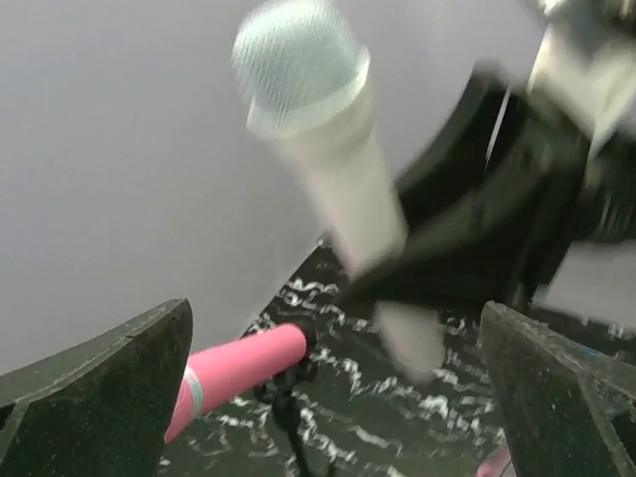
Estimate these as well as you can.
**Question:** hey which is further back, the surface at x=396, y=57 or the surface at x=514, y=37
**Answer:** surface at x=396, y=57

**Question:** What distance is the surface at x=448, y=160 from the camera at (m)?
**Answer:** 0.24

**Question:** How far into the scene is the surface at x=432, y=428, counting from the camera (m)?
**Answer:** 0.69

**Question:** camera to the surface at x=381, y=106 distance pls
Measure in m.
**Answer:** 0.82

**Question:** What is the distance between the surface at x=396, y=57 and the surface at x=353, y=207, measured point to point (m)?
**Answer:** 0.61

